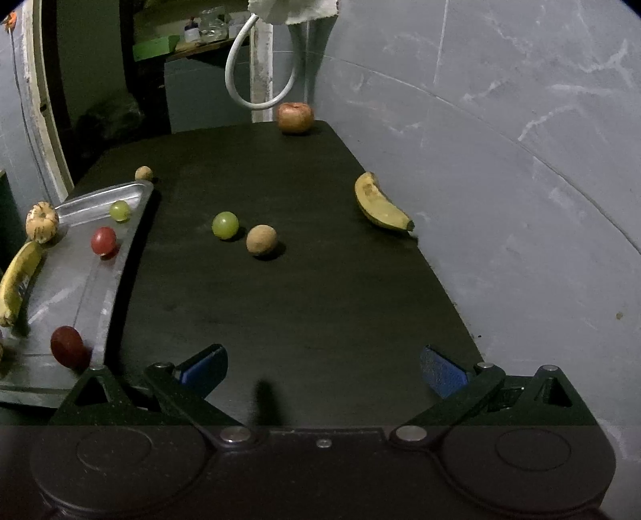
- 0.2 metres: is point (232, 226) farther than that from the camera?
Options: No | Yes
- Yes
- Which is farther from the spot the photo was taken from, point (363, 32) or the table @ (281, 304)?
Options: the table @ (281, 304) | point (363, 32)
- point (363, 32)
- am i right that point (91, 268) is further from camera than point (534, 189)
Options: Yes | No
- Yes
- Let me know the depth of point (189, 174).
Options: 0.377 metres | 0.045 metres | 0.186 metres | 0.092 metres
- 0.377 metres
- Find the real distance, not the image one, between the table @ (281, 304) and point (232, 226).
Options: 0.064 metres | 0.095 metres | 0.029 metres | 0.043 metres
- 0.095 metres
- Report the point-to-point distance between point (189, 174) and point (91, 268).
Options: 0.198 metres | 0.887 metres | 0.419 metres | 1.878 metres
- 0.198 metres
- Okay, point (192, 228) versus point (573, 310): which one's closer to the camera?
Options: point (573, 310) | point (192, 228)
- point (573, 310)
- I want to know how far point (363, 32) is from point (534, 189).
Options: 1.461 metres | 0.167 metres | 0.344 metres | 0.709 metres
- 0.344 metres
